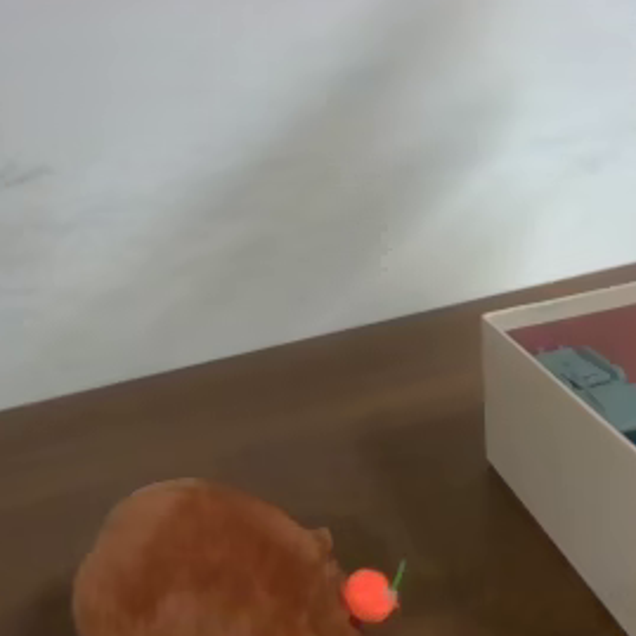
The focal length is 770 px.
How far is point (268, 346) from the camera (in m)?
0.637
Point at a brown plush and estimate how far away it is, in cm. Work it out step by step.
Location: (209, 580)
Edges: (77, 623), (342, 572)
Apparent size = √((342 − 77)² + (623 − 572)²) = 270 px
Actual size ≈ 10.4 cm
Distance = focal length × actual size / apparent size = 770 × 10.4 / 270 = 29.7 cm
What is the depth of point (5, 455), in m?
0.532
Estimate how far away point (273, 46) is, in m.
0.540
